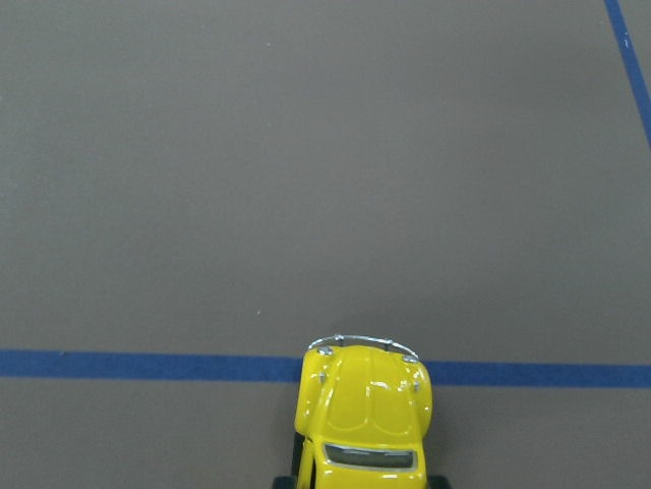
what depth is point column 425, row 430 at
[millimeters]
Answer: Roughly 151 millimeters from the viewpoint.
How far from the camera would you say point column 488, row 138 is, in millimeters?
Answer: Estimated at 248 millimeters.
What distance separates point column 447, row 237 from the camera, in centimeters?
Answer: Its depth is about 22.3 centimeters.
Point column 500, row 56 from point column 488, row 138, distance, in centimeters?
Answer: 5.9 centimeters
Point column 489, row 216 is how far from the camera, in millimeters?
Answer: That's 231 millimeters.
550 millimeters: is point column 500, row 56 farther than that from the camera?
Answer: No
